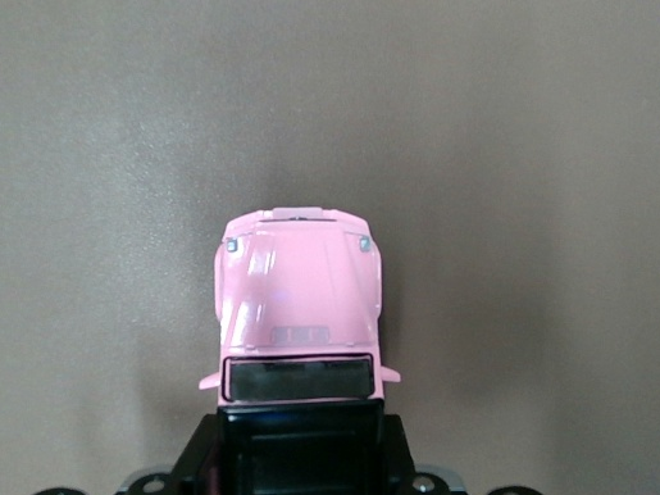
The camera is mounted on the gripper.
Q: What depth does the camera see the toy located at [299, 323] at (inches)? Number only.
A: 5.6
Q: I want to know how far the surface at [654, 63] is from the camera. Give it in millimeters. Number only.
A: 186
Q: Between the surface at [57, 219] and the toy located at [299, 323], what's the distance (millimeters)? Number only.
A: 94
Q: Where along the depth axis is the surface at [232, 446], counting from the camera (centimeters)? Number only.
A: 12.7
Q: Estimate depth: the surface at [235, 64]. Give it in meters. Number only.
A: 0.173
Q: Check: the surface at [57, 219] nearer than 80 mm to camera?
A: No
